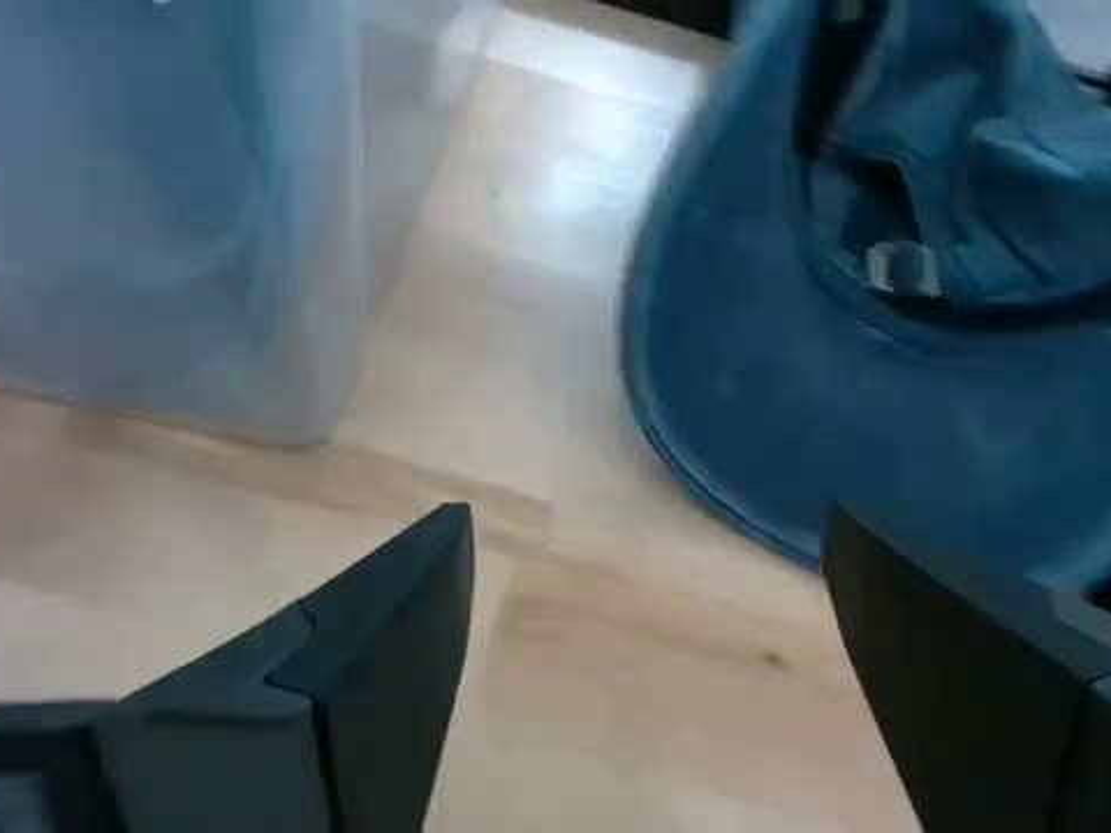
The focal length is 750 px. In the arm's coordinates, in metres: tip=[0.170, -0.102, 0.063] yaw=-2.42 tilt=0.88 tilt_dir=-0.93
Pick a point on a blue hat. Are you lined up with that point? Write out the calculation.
Blue hat: at (945, 369)
Where the gripper would land, going straight down: (602, 666)
Offset right in the picture ~ 0.101 m
Offset up in the picture ~ 0.083 m
Picture right, in the arm's axes = (cos(yaw), sin(yaw)) = (cos(-2.42), sin(-2.42)) = (-0.751, -0.661)
Picture up, in the arm's axes = (-sin(yaw), cos(yaw)) = (0.661, -0.751)
Move = offset right * picture right + offset up * picture up = 0.101 * (-0.751, -0.661) + 0.083 * (0.661, -0.751) = (-0.021, -0.129) m
New position = tip + move = (0.170, -0.102) + (-0.021, -0.129) = (0.149, -0.231) m
Distance to move = sqrt((-0.021)**2 + (-0.129)**2) = 0.131 m
Lined up (within 0.02 m)? 0.131 >= 0.02, so no
